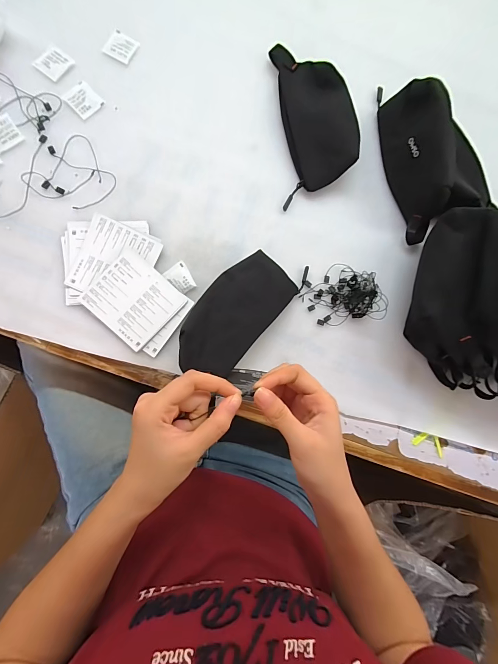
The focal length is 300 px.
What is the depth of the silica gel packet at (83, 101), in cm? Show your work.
Edges: (71, 88), (95, 113)
Real size ≈ 4.8 cm
Size in the image = √((95 - 71)² + (113 - 88)²) = 35 px
Distance = focal length · real size / size in the image = 300 · 4.8 / 35 = 41.1 cm
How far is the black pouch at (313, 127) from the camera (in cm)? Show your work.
Edges: (270, 49), (286, 210)
Real size ≈ 22.9 cm
Size in the image = √((286 - 270)² + (210 - 49)²) = 162 px
Distance = focal length · real size / size in the image = 300 · 22.9 / 162 = 42.4 cm
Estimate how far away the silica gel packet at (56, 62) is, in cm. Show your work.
Edges: (42, 74), (64, 52)
Real size ≈ 4.3 cm
Size in the image = √((64 - 42)² + (74 - 52)²) = 31 px
Distance = focal length · real size / size in the image = 300 · 4.3 / 31 = 41.6 cm
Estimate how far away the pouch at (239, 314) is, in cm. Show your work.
Edges: (274, 261), (182, 372)
Real size ≈ 17.7 cm
Size in the image = √((274 - 182)² + (372 - 261)²) = 144 px
Distance = focal length · real size / size in the image = 300 · 17.7 / 144 = 36.9 cm
